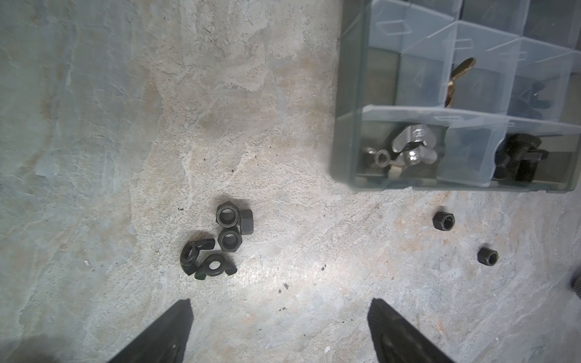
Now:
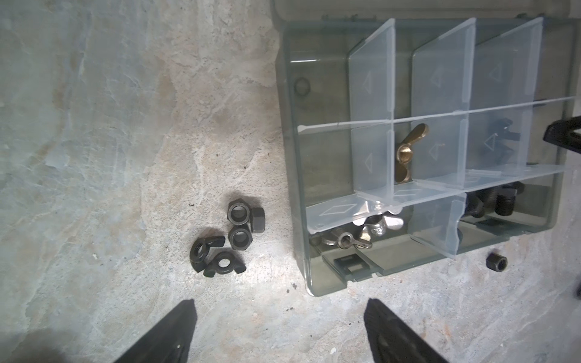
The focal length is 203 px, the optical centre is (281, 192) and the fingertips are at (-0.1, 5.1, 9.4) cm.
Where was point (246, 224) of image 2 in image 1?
[235, 227]
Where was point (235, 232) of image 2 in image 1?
[224, 234]
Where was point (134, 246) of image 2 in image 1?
[125, 252]
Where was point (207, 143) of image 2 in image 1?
[194, 148]
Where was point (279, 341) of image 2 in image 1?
[272, 341]
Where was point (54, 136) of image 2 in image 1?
[43, 146]
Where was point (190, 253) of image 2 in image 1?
[181, 256]
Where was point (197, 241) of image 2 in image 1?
[187, 245]
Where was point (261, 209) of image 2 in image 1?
[250, 211]
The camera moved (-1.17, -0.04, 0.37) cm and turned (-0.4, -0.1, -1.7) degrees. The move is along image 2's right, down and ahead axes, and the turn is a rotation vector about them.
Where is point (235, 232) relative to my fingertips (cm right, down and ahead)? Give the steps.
Match in image 1: (224, 234)
Lens distortion: small
With the camera's turn undone = (224, 234) rotated by (0.4, 0.1, 1.7) degrees = (223, 231)
Parallax in x = 223 - 235 = -12 px
Pixels from centre = 223 - 281 = -58 px
Depth = (focal length * move right - pixels from centre * move ahead) / parallax = (203 * (-1.17) - (-58) * 0.37) / (-12) = (-237.51 - (-21.46)) / (-12) = -216.05 / (-12) = 18.0 cm
Right of the camera: about -4.1 cm
Down from the camera: about 3.3 cm
Offset = (right, down, depth) - fingertips = (-4.1, 3.3, 18.0) - (-0.1, 5.1, 9.4) = (-4.0, -1.8, 8.6) cm
Would closing now pinch that exact spot? no
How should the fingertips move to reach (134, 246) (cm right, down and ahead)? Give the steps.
Match in image 1: (125, 252)
Lens distortion: small
With the camera's turn undone = (125, 252) rotated by (0.4, 0.1, 1.7) degrees = (124, 246)
Parallax in x = 124 - 134 = -10 px
Pixels from centre = 124 - 281 = -157 px
Depth = (focal length * move right - pixels from centre * move ahead) / parallax = (203 * (-1.17) - (-157) * 0.37) / (-10) = (-237.51 - (-58.09)) / (-10) = -179.42 / (-10) = 17.9 cm
Right of the camera: about -12.9 cm
Down from the camera: about 4.5 cm
Offset = (right, down, depth) - fingertips = (-12.9, 4.5, 17.9) - (-0.1, 5.1, 9.4) = (-12.8, -0.6, 8.5) cm
Would closing now pinch that exact spot? no
